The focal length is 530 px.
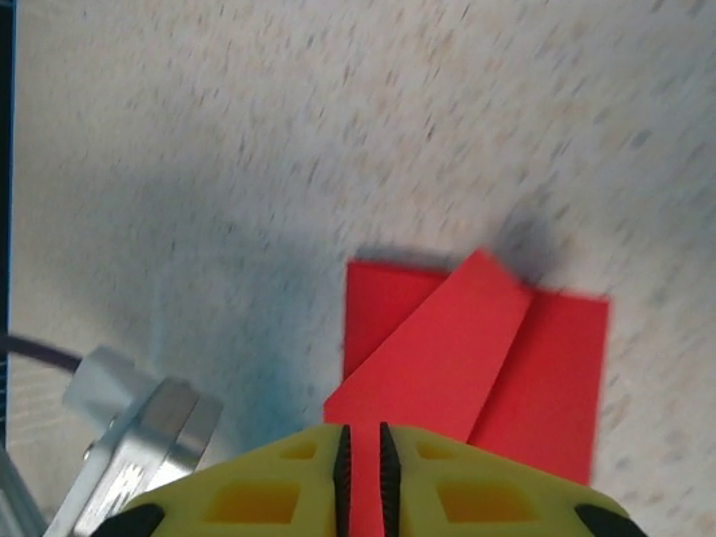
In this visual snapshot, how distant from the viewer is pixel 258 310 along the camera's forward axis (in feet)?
0.799

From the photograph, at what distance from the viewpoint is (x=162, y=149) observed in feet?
1.019

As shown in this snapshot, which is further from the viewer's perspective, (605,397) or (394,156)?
(394,156)

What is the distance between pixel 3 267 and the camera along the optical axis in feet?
2.064

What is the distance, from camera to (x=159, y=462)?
0.155 metres

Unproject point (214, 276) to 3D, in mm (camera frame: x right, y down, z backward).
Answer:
(-74, 4, -271)

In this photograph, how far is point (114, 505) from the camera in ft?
0.510

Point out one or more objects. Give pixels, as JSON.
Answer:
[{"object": "purple cable", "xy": [40, 351]}]

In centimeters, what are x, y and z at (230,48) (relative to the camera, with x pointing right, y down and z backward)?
(-6.3, -10.9, -25.5)

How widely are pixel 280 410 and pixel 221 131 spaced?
0.459ft

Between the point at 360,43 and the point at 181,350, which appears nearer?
the point at 360,43

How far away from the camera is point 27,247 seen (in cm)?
53.3

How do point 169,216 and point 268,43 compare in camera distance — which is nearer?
point 268,43

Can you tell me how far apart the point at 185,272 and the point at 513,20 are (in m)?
0.216

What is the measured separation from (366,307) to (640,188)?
94mm

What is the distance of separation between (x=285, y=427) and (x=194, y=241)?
115 millimetres

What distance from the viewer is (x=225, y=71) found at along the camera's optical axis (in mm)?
259

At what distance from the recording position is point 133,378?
184 millimetres
